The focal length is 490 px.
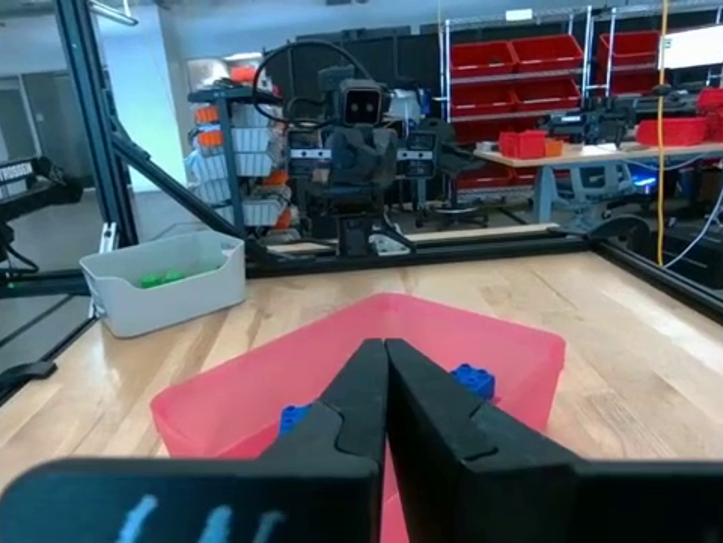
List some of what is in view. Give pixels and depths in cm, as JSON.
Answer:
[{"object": "pink-red tray", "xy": [214, 398], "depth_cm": 35.2}]

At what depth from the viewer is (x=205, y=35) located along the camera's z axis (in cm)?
425.5

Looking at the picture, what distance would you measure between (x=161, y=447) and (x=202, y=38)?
464.6 cm

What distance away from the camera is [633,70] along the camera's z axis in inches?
163.39

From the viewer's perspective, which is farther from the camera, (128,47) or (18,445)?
(128,47)

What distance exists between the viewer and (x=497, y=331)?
15.81 inches

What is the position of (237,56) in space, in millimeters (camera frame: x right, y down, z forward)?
(-1114, -1918, 4301)

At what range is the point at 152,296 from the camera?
569 mm

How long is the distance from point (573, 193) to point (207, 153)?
2524 mm

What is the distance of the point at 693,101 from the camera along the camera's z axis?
253.9 cm

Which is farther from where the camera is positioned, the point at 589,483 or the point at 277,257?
the point at 277,257

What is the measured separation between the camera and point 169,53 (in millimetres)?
4282

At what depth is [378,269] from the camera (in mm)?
757

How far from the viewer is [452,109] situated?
4235 mm

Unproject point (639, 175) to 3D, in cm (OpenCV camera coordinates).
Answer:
(199.0, -68.6, 359.6)

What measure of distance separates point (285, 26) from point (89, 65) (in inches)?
159.56

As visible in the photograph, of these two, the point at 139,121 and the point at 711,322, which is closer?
the point at 711,322

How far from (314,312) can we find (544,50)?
431.4 cm
